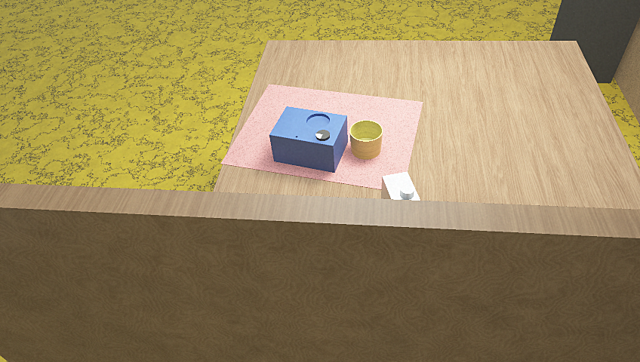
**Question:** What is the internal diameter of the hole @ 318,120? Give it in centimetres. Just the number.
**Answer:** 5.2

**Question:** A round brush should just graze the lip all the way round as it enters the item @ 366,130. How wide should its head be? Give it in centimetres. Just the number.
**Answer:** 6.9

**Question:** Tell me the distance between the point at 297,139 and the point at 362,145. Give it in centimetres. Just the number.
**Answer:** 14.2

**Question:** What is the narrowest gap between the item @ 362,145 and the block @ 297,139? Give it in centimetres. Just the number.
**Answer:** 1.0

